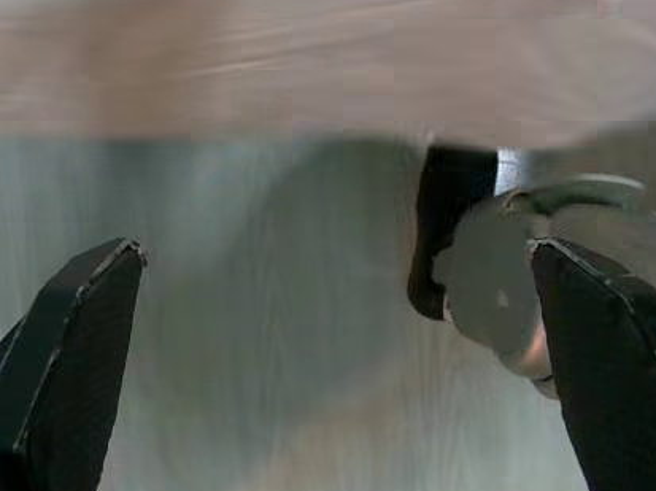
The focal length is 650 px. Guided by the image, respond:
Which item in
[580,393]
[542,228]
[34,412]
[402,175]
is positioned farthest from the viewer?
[402,175]

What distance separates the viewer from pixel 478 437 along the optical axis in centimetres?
62.7

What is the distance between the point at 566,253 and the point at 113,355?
0.233 ft

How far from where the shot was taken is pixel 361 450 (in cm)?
63.5

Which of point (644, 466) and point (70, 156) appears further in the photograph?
point (70, 156)

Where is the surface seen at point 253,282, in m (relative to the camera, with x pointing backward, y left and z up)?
(-0.612, 0.071, -0.034)

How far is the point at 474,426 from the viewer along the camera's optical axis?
0.625m

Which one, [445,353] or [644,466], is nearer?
[644,466]

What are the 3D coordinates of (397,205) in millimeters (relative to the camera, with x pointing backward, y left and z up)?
(-589, -63, 36)

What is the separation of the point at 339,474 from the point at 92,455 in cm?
58.7

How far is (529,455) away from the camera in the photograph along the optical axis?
62.7 centimetres

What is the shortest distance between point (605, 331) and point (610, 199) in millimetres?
213

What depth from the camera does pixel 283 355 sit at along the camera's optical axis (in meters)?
0.623

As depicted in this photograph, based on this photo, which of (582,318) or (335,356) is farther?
(335,356)

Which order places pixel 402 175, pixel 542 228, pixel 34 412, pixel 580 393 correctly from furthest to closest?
pixel 402 175, pixel 542 228, pixel 580 393, pixel 34 412

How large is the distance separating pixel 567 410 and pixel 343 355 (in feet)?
1.724

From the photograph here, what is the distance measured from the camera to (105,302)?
90 millimetres

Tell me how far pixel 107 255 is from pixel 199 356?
21.64 inches

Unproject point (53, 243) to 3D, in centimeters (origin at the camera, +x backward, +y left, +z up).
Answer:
(-61.4, 26.5, 0.2)

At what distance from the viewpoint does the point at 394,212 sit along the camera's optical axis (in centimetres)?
59.0

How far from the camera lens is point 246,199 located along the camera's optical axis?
1.957ft

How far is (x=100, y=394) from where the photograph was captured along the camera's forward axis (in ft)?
0.295

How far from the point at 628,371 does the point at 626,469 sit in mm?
12
